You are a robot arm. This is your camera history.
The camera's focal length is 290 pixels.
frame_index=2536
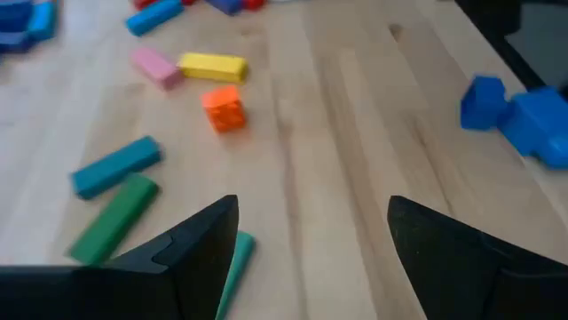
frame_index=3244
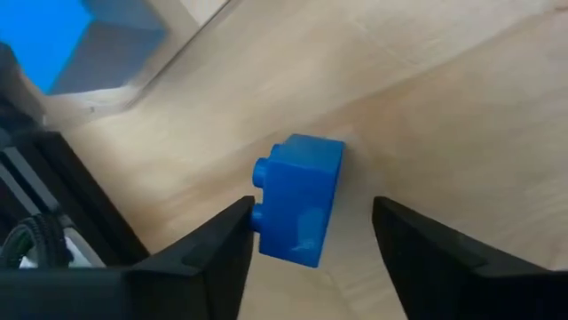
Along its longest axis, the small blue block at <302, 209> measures 41 millimetres.
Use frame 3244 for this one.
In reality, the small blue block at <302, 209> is 20 millimetres wide.
